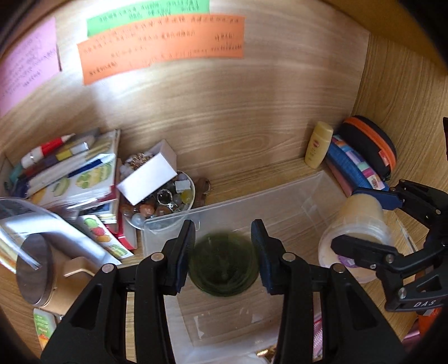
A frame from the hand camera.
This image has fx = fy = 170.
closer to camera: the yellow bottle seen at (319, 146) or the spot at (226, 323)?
spot at (226, 323)
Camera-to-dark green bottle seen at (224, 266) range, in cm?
7.9
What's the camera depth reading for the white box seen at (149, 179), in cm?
18.4
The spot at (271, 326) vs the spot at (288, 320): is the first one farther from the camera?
yes
